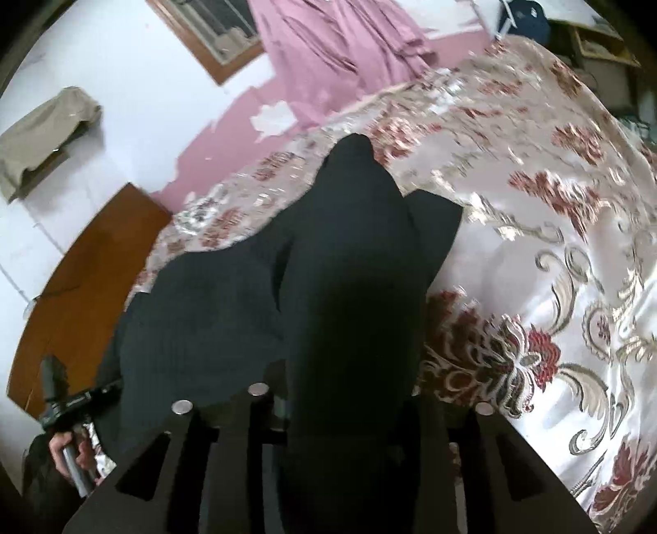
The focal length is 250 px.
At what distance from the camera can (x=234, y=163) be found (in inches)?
47.80

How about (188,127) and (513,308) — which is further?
(188,127)

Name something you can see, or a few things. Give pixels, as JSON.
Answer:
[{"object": "bedspread", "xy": [554, 255]}, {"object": "black garment", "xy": [205, 321]}]

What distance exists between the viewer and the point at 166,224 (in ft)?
4.487

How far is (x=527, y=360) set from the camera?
12.4 cm

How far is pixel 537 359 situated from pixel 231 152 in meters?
1.434

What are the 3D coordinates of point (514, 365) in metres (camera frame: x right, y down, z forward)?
(0.122, 0.057, 0.128)

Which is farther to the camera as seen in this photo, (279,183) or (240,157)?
(240,157)

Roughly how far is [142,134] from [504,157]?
5.565 feet

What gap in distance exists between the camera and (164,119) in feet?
3.166

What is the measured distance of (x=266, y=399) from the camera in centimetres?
7.5

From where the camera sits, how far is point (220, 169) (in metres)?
1.245

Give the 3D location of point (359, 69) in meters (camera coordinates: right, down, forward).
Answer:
(0.119, -0.846, 0.760)

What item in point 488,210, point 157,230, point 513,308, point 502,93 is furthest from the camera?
point 157,230

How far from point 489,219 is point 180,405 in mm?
263

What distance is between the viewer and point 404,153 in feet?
1.091

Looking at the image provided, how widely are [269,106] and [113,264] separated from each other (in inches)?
45.02

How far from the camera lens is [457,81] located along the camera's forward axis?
0.589m
